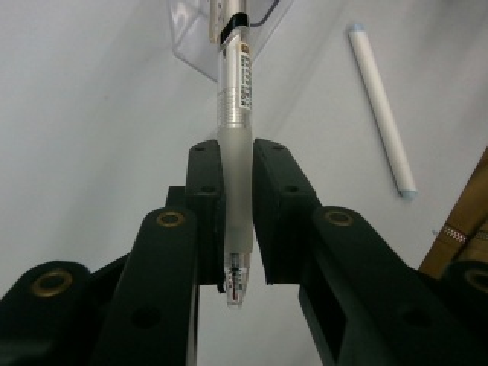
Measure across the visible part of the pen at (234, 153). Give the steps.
Real size ≈ 1.1 cm
Endpoints: (219, 154), (251, 152)
Apparent size = √((251 − 219)² + (154 − 152)²) = 32 px
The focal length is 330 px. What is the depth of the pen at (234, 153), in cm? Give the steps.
Depth = focal length × real size / apparent size = 330 × 1.1 / 32 = 11.3 cm
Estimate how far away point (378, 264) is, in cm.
6.2
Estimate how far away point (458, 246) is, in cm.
29.9
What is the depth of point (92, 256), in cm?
25.8
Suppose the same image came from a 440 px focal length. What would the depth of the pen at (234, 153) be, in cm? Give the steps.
Depth = focal length × real size / apparent size = 440 × 1.1 / 32 = 15.1 cm
